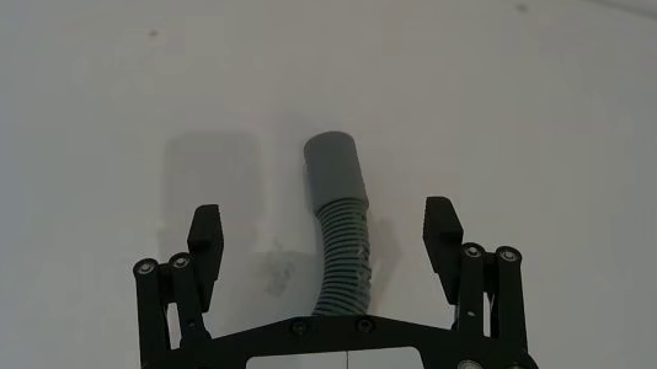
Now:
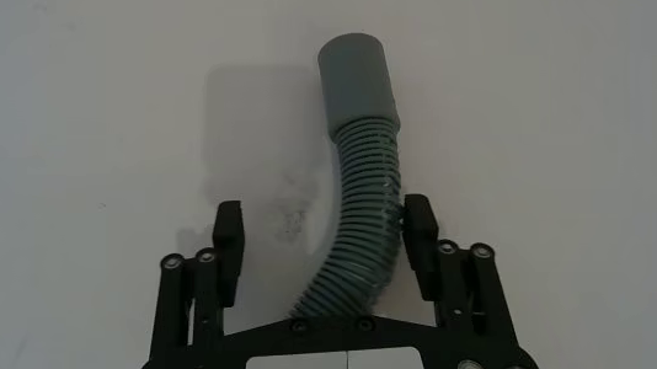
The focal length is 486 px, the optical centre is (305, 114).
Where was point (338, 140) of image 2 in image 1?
[321, 216]
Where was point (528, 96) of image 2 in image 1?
[468, 185]
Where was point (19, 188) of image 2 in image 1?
[50, 243]
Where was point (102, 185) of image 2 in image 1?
[122, 243]
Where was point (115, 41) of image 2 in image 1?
[137, 122]
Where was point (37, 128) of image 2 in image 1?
[68, 192]
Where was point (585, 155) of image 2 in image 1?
[511, 234]
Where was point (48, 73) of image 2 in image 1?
[79, 145]
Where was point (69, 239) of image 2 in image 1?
[92, 288]
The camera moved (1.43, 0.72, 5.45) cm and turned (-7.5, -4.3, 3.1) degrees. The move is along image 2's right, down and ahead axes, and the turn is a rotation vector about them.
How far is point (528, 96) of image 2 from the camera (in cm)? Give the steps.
Same point in image 1: (468, 185)
Lens distortion: small
Without the rotation = (468, 185) rotated by (7.5, 4.3, -3.1) degrees = (510, 112)
Parallax in x = 510 − 528 = -18 px
Pixels from centre = 510 − 305 = 205 px
Depth = (focal length × move right − pixels from centre × move ahead) ÷ parallax = (486 × 1.43 − 205 × 5.45) ÷ (-18) = (694.98 − 1117.25) ÷ (-18) = -422.27 ÷ (-18) = 23.5 cm
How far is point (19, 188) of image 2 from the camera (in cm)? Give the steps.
Same point in image 1: (50, 243)
Lens distortion: small
Without the rotation = (50, 243) rotated by (7.5, 4.3, -3.1) degrees = (106, 185)
Parallax in x = 106 − 19 = 87 px
Pixels from centre = 106 − 305 = -199 px
Depth = (focal length × move right − pixels from centre × move ahead) ÷ parallax = (486 × 1.43 − (-199) × 5.45) ÷ 87 = (694.98 − (-1084.55)) ÷ 87 = 1779.53 ÷ 87 = 20.5 cm
